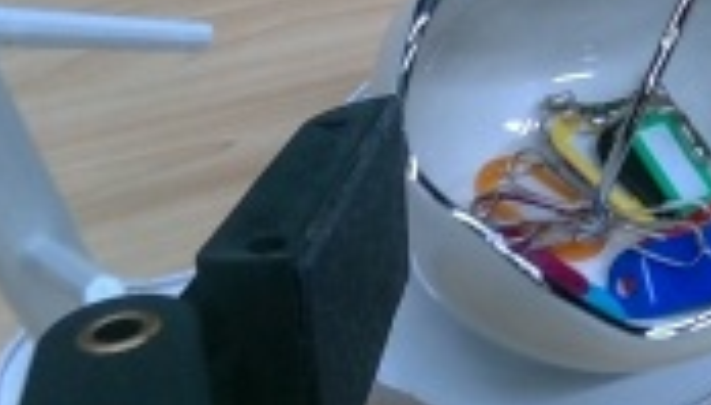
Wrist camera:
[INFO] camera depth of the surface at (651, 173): 270 millimetres
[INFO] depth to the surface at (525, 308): 209 millimetres
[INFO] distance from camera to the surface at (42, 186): 204 millimetres
